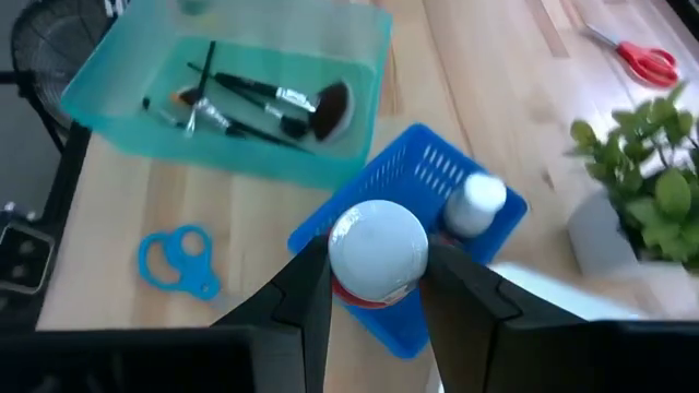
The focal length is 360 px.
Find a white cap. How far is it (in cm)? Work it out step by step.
Pixel: (377, 243)
Edges: (353, 208), (400, 288)
Span in pixels = √((400 − 353)² + (288 − 208)²) = 93 px
Real span ≈ 2.5 cm
Depth = focal length × real span ÷ span in pixels = 360 × 2.5 ÷ 93 = 9.7 cm
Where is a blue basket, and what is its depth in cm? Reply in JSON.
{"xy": [411, 176], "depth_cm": 33.1}
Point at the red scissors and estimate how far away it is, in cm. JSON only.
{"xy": [651, 61], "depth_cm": 42.7}
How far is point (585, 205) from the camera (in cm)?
29.6
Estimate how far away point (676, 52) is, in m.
0.448
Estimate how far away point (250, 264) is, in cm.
29.8
